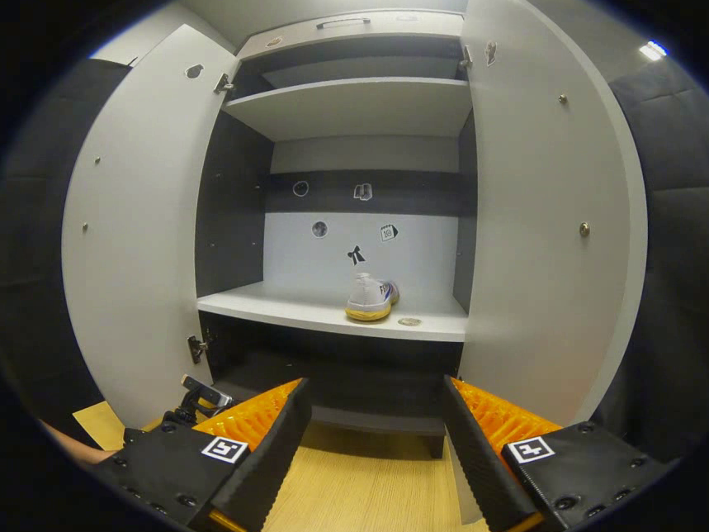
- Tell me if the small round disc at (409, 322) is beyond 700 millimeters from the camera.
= no
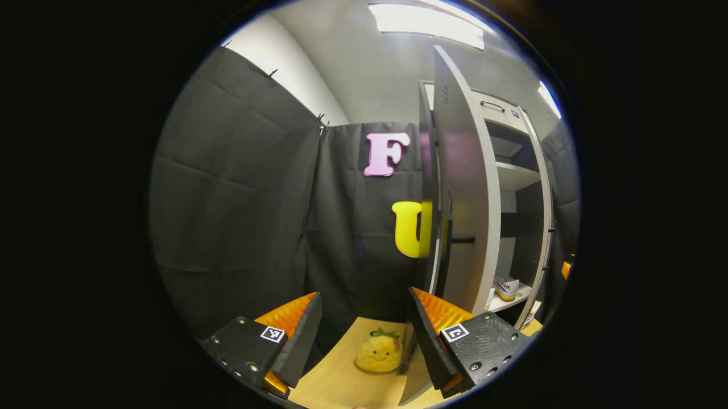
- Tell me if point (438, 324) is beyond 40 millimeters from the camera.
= yes
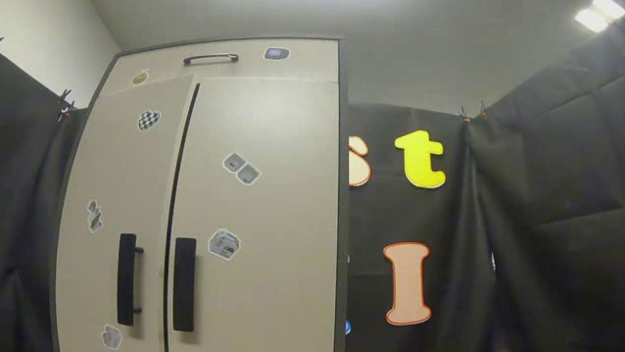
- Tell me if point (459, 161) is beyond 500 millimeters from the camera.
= yes
